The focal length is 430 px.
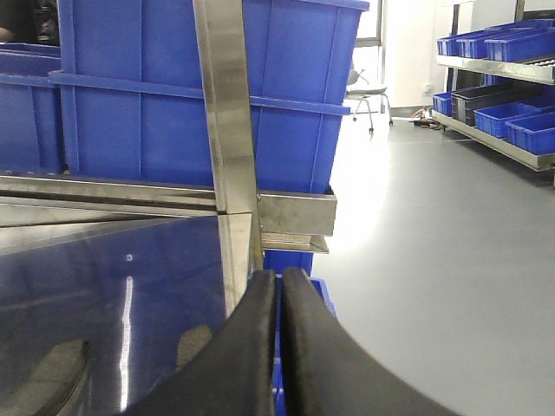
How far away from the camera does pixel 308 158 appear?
2.458 ft

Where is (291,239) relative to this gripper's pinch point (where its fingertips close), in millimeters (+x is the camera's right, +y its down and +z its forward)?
(27, 54, 659)

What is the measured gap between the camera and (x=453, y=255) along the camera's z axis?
83.76 inches

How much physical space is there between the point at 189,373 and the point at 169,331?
34.6cm

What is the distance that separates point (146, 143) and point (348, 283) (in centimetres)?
135.6

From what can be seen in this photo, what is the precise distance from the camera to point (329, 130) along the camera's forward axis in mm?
735

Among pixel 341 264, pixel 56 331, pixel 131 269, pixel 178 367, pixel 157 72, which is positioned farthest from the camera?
pixel 341 264

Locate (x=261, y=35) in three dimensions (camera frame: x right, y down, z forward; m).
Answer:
(-0.024, -0.245, 0.661)

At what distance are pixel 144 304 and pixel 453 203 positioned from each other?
2566mm

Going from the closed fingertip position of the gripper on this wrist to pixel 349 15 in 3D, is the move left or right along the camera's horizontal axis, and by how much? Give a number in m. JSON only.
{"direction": "right", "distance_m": 0.114}

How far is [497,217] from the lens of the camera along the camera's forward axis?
8.092ft

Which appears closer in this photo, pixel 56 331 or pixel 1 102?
pixel 56 331

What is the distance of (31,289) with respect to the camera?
47.1cm

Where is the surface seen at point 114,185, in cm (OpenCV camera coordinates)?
(-25.6, -1.4, 67.5)

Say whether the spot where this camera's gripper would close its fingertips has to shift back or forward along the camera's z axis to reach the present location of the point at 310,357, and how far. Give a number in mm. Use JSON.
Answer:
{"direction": "back", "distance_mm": 46}

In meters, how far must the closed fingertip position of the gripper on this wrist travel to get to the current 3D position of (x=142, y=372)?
0.27

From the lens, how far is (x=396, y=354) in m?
1.49

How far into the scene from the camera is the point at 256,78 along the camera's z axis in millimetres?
683

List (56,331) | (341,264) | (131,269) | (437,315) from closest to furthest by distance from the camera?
1. (56,331)
2. (131,269)
3. (437,315)
4. (341,264)

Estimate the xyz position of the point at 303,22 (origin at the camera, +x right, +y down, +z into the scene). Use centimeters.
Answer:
(4.1, -26.7, 66.4)

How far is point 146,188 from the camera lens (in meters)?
0.68

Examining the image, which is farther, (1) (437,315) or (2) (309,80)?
(1) (437,315)

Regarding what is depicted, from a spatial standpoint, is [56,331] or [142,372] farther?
[56,331]

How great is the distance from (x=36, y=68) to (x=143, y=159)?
40.7 cm

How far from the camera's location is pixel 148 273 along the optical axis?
49.3 cm

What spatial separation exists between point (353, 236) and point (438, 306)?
620mm

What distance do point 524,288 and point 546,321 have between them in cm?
22.9
